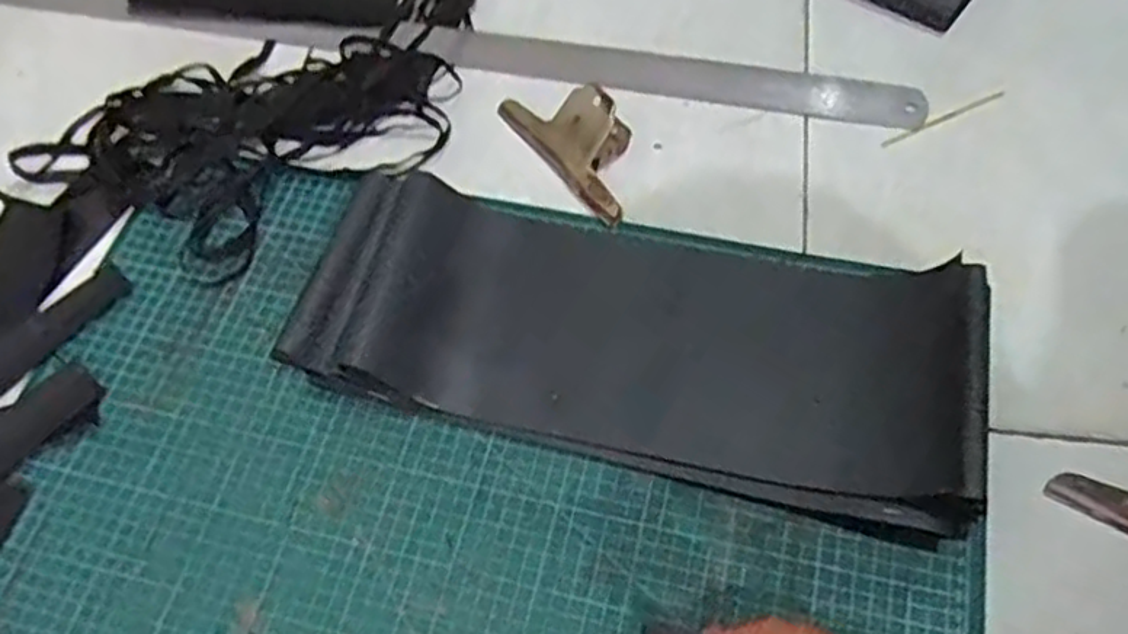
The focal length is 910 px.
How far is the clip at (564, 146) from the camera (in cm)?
65.4
